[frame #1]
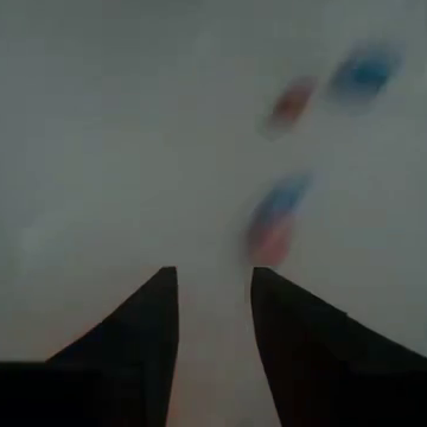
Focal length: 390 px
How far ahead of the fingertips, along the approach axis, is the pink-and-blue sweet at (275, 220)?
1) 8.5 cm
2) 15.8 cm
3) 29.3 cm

2)

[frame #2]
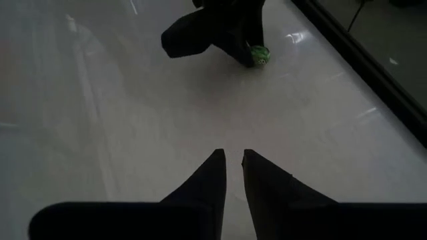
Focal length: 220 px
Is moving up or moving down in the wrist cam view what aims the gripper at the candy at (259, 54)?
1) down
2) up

2)

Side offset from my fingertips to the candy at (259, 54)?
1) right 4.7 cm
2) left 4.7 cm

1)

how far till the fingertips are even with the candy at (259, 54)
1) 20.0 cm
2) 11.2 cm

1)

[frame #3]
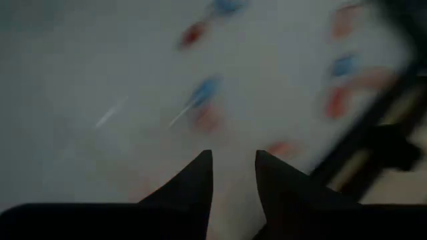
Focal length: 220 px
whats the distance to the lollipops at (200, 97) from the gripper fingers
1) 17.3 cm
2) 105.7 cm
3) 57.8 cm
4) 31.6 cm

1)

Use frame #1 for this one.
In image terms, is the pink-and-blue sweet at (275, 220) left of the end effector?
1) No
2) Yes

1)

